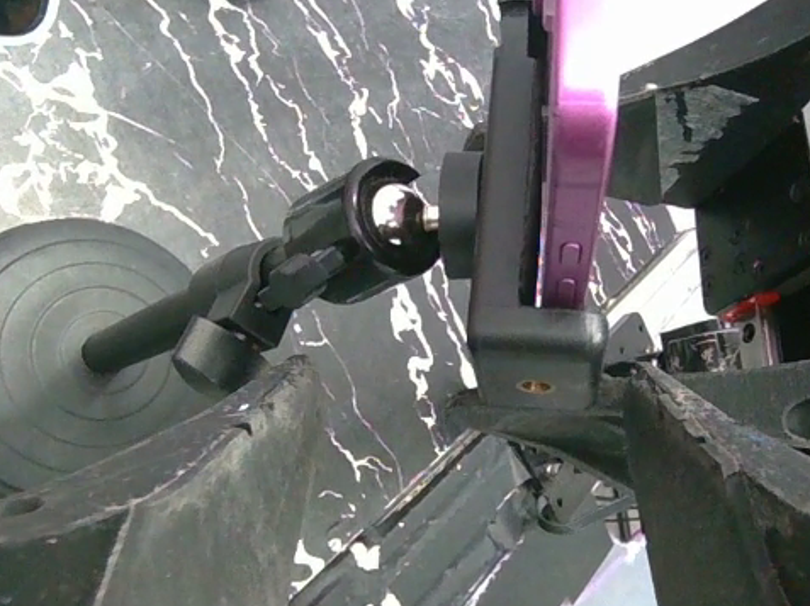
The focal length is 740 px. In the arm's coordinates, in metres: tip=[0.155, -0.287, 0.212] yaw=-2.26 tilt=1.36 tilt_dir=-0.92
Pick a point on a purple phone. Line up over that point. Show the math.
Purple phone: at (583, 94)
Going straight down, the gripper lands at: (470, 376)
Gap right in the image ≈ -0.042 m, after correcting for the viewing angle (in raw pixels, the point is right of the landing spot)
Gap up in the image ≈ 0.018 m
Image right, in the arm's axes = (cos(yaw), sin(yaw)) = (cos(-2.26), sin(-2.26)) = (-0.636, -0.772)
Image up, in the arm's axes = (-sin(yaw), cos(yaw)) = (0.772, -0.636)
Move = gap right × image right + gap up × image up = -0.042 × (-0.636, -0.772) + 0.018 × (0.772, -0.636) = (0.041, 0.021) m
Target = tip + move = (0.155, -0.287) + (0.041, 0.021) = (0.196, -0.266) m
Distance to move = √(0.041² + 0.021²) = 0.046 m
Lined up to begin with (within 0.02 m)? 0.046 ≥ 0.02, so no
